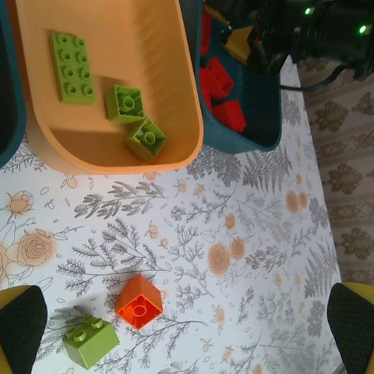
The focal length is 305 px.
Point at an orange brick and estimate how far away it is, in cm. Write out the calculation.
Pixel: (138, 302)
Edges: (123, 319), (155, 286)
Span in the image = √((155 - 123)² + (319 - 286)²) = 46 px
Actual span ≈ 4.2 cm
Distance = focal length · actual span / span in the image = 305 · 4.2 / 46 = 27.8 cm
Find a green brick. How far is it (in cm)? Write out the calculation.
Pixel: (90, 341)
Edges: (70, 357), (110, 322)
Span in the image = √((110 - 70)² + (357 - 322)²) = 53 px
Actual span ≈ 4.2 cm
Distance = focal length · actual span / span in the image = 305 · 4.2 / 53 = 24.2 cm
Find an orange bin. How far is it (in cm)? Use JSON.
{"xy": [138, 47], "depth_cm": 34.9}
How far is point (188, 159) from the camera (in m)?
0.284
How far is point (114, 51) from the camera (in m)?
0.330
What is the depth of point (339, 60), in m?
0.303
